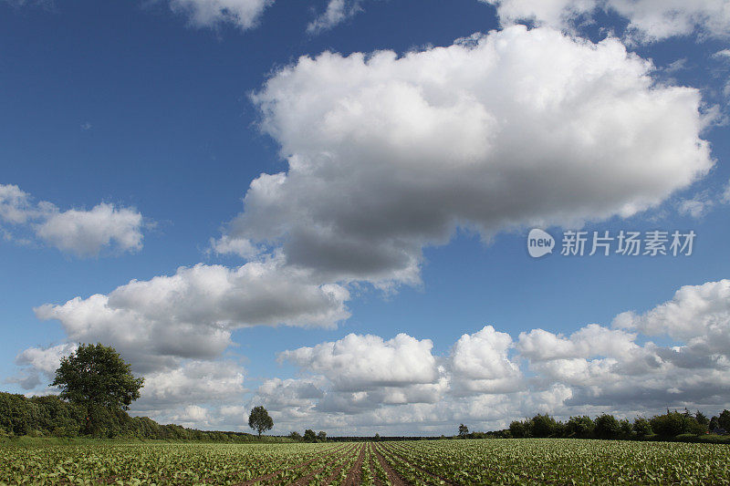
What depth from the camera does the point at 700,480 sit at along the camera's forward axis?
2531 cm

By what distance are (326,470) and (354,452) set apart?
120ft

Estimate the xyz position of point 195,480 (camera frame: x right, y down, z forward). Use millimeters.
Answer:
(-10865, 15229, 26141)

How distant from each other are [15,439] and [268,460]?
135 ft

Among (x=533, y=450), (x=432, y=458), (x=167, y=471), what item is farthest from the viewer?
(x=533, y=450)

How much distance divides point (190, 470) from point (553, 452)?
42.4 m

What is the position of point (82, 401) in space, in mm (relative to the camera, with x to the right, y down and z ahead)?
(-53963, 30338, 77812)

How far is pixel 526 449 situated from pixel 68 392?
269 ft

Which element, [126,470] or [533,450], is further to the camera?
[533,450]

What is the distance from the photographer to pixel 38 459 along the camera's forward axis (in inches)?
1305

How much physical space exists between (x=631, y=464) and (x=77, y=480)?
134 feet

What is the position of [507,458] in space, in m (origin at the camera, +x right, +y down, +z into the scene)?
(15.25, 23.00, 43.50)

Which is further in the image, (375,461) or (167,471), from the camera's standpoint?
(375,461)

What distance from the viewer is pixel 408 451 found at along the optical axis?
65312 mm

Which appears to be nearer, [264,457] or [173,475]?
[173,475]

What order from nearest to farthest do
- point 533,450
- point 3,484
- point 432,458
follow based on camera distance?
point 3,484, point 432,458, point 533,450

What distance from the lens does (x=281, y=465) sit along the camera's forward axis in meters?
39.5

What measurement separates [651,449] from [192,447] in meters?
68.6

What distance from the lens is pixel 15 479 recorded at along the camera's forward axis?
78.4 feet

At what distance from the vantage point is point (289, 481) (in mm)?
28297

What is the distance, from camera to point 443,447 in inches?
2928

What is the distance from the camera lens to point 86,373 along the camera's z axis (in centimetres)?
7944

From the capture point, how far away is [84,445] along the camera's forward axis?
60.0 metres
